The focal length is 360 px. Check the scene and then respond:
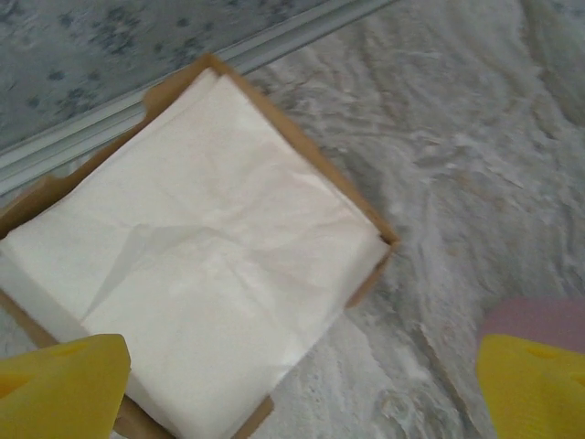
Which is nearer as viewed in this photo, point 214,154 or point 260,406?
point 260,406

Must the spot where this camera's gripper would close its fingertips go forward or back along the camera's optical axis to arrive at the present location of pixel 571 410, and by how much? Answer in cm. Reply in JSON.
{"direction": "back", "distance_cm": 3.0}

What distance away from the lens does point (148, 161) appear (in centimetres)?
26.8

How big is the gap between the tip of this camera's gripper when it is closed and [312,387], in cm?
21.4

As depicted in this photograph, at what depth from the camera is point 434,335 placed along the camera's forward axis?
310mm

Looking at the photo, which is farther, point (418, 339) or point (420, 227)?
point (420, 227)

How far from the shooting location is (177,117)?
278mm

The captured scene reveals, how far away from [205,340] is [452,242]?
0.763 feet

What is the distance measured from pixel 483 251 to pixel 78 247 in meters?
0.338

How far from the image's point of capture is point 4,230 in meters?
0.230

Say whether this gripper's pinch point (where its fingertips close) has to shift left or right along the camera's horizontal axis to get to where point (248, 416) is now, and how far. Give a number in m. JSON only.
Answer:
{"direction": "left", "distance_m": 0.034}

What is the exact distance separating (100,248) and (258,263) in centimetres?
11.0

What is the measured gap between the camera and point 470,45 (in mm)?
390

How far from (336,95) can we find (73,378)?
0.323 metres

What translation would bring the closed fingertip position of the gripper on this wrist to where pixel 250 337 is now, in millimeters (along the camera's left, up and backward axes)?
(34, -47, -159)

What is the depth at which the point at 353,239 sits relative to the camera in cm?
27.7

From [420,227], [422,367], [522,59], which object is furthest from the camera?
[522,59]

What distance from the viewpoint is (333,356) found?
0.954 feet

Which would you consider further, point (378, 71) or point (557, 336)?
point (378, 71)

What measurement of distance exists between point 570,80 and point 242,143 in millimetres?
389

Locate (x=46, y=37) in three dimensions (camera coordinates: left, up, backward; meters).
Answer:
(0.180, 0.131, -0.255)

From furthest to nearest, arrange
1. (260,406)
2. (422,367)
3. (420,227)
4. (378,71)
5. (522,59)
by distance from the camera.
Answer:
(522,59)
(378,71)
(420,227)
(422,367)
(260,406)

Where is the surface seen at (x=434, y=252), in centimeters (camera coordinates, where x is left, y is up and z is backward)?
(-12.6, -3.0, -32.7)

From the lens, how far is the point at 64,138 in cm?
31.3

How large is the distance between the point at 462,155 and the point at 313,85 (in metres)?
0.164

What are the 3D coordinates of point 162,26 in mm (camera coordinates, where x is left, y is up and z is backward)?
(117, 169, -309)

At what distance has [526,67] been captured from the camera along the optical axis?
398mm
